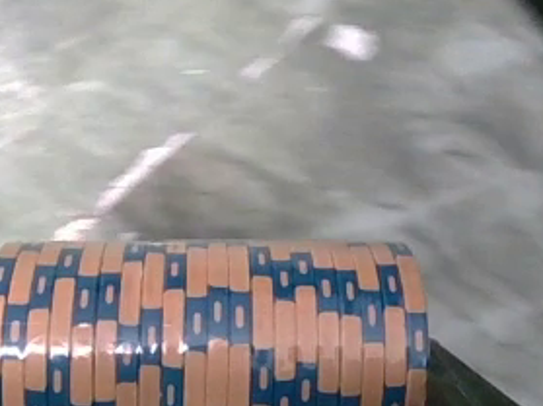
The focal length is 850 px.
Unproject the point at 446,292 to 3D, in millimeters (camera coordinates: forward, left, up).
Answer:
(178, -37, -19)

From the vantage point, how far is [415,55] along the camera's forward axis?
16.5cm

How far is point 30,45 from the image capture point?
0.168 metres

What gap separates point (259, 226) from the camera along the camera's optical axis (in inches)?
6.94

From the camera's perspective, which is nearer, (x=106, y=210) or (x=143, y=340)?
(x=143, y=340)

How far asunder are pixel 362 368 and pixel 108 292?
4.1 cm

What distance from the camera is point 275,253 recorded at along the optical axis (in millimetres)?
140

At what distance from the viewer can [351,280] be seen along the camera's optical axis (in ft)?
0.443

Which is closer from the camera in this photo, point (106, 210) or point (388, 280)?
point (388, 280)

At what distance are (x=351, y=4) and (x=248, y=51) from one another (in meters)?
0.021

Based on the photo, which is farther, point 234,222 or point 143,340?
point 234,222

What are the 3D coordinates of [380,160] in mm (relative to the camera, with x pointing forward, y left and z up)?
(171, -22, 8)

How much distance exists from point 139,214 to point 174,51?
3.5 centimetres

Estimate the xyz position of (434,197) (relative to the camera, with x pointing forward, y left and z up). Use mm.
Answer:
(173, -33, 1)

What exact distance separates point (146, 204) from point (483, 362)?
0.080 metres

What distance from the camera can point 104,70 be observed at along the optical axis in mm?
169

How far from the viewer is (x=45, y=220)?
0.178 m

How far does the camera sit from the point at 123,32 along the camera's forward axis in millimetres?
166

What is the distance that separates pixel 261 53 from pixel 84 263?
5.7 centimetres

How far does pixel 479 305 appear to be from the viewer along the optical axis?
0.179 metres
